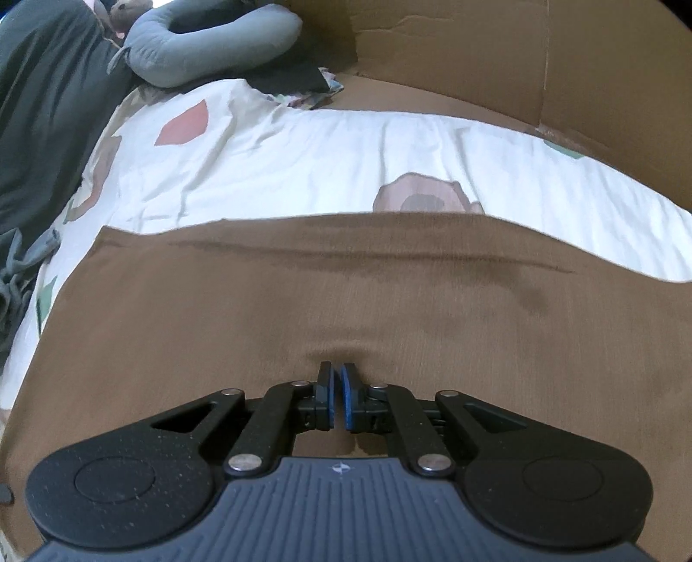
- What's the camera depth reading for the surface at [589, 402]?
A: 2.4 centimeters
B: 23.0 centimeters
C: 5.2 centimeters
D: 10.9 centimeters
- D
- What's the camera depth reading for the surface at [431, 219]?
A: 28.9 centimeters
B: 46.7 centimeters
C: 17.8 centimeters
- C
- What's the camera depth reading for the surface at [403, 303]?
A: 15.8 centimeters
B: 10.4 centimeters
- A
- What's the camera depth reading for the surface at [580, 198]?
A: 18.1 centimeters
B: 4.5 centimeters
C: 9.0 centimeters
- A
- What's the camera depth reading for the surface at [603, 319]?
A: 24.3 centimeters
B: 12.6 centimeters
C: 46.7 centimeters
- B
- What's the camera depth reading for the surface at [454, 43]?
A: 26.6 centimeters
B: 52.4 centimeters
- A
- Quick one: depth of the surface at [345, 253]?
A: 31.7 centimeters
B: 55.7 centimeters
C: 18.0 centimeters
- C
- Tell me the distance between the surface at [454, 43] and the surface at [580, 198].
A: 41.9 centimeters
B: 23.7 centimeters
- B
